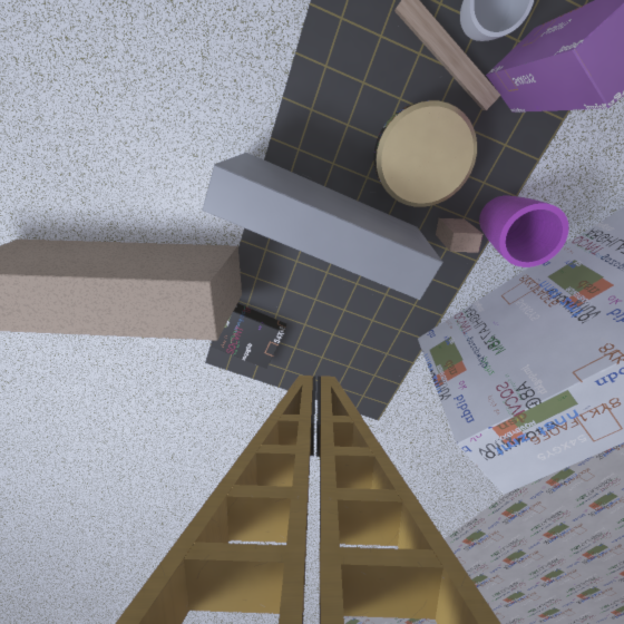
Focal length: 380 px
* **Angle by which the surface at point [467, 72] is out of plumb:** 90°
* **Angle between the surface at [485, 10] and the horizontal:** 0°
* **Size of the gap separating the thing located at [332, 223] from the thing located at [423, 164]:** 1.9 cm
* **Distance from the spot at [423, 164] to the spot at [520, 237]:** 12.3 cm
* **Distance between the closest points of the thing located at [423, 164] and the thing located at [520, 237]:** 3.8 cm
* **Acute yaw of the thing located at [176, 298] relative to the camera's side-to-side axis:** 1°
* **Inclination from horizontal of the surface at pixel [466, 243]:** 0°
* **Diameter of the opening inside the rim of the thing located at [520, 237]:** 4.5 cm
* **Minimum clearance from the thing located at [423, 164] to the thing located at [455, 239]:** 2.3 cm
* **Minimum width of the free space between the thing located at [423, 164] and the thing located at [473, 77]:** 1.8 cm
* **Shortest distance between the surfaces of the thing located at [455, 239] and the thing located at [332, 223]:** 2.0 cm
